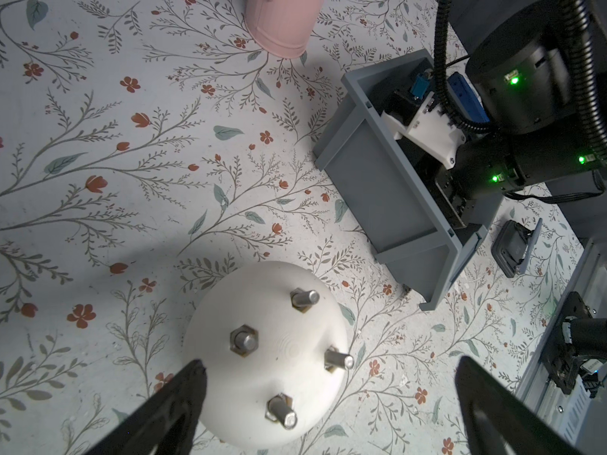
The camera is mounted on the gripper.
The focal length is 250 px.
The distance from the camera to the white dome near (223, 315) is 15.8 centimeters.
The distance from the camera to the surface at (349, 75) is 23.6 centimeters.
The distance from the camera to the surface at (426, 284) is 28.6 centimeters.
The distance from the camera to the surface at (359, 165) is 28.3 centimeters.
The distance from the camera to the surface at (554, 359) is 39.4 centimeters.
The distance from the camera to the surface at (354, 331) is 29.2 centimeters.
